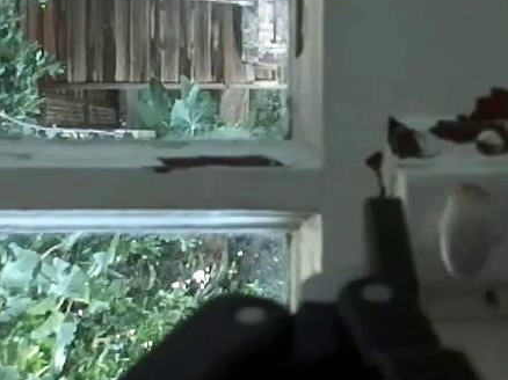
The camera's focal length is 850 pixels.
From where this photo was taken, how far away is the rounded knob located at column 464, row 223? 176 mm from the camera.
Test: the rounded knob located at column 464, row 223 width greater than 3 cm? No.
